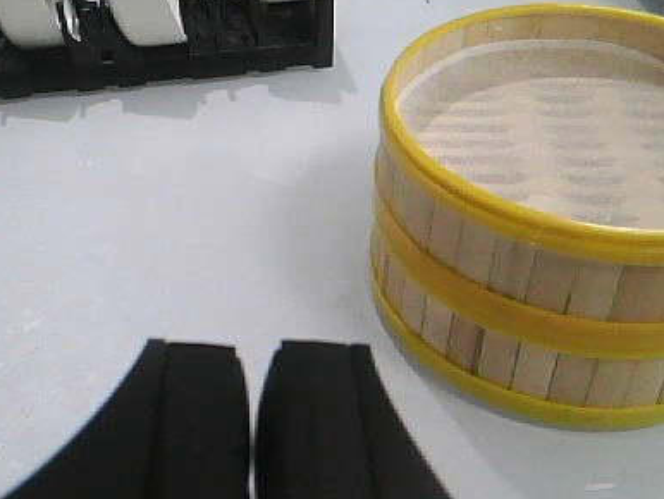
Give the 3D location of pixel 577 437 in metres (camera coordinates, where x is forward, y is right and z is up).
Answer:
(0.449, 0.123, -0.095)

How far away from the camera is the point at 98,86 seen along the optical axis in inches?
26.99

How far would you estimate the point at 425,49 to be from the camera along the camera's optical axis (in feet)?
1.58

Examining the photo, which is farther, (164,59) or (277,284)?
(164,59)

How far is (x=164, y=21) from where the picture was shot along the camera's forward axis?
0.67m

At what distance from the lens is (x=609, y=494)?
425 mm

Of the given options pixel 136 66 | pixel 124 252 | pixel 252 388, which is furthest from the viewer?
pixel 136 66

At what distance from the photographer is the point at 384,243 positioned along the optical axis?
47.6 centimetres

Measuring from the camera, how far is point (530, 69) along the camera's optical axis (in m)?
0.52

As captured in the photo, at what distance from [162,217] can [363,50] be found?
27.0cm

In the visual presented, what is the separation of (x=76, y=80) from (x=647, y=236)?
479 millimetres

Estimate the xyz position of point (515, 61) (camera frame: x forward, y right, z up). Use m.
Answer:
(0.526, 0.112, 0.116)

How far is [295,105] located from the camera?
67.5 cm

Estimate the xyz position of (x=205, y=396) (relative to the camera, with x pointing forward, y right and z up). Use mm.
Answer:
(100, -15, -18)

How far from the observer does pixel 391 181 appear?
445mm

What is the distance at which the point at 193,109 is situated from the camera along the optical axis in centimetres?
67.0

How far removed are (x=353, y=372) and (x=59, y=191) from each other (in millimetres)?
522

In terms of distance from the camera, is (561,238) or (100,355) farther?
(100,355)

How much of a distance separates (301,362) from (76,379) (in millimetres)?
386

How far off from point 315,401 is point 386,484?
0.02 metres

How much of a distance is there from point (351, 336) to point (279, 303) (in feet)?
0.16

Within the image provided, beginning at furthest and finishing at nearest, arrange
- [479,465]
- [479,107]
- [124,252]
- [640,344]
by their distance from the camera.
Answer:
[124,252]
[479,107]
[479,465]
[640,344]

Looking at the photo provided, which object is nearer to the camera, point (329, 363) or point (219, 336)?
point (329, 363)
